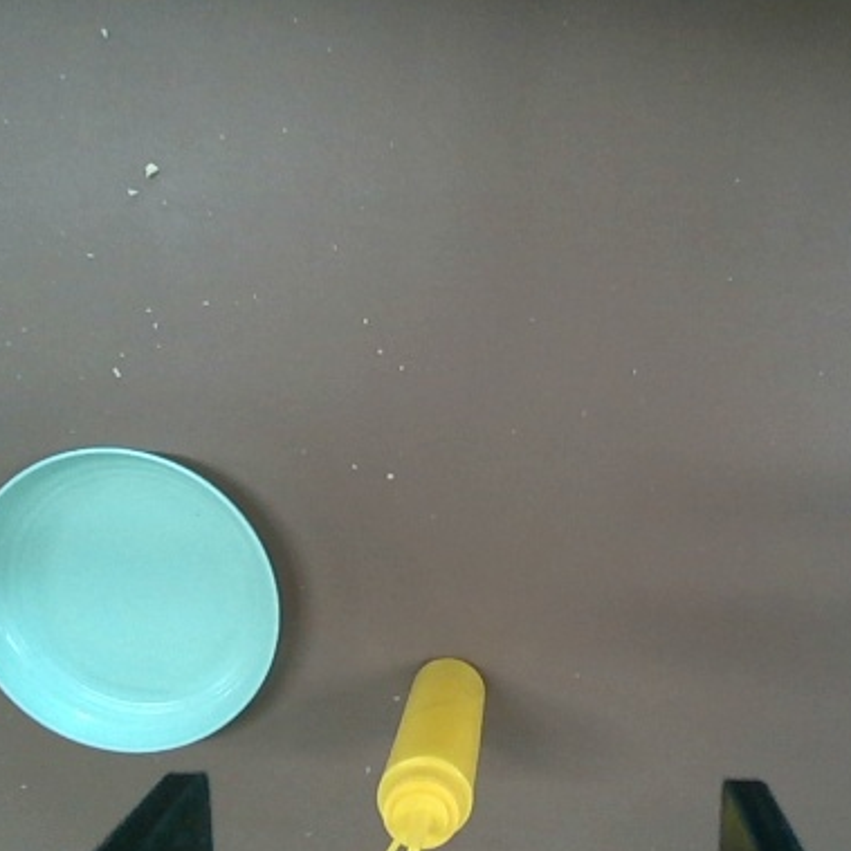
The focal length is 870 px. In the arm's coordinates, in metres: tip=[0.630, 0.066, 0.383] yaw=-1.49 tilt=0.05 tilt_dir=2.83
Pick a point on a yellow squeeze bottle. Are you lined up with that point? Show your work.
Yellow squeeze bottle: at (427, 782)
Where the gripper would land: (520, 476)
Gap right in the picture ≈ -0.045 m
Gap up in the picture ≈ -0.129 m
Picture right, in the arm's axes = (cos(yaw), sin(yaw)) = (cos(-1.49), sin(-1.49)) = (0.081, -0.997)
Picture up, in the arm's axes = (-sin(yaw), cos(yaw)) = (0.997, 0.081)
Move = gap right × picture right + gap up × picture up = -0.045 × (0.081, -0.997) + (-0.129) × (0.997, 0.081) = (-0.132, 0.034) m
Goal = tip + move = (0.630, 0.066) + (-0.132, 0.034) = (0.498, 0.100) m
Distance to move = √((-0.132)² + 0.034²) = 0.136 m
Lined up (within 0.02 m)? 0.136 ≥ 0.02, so no
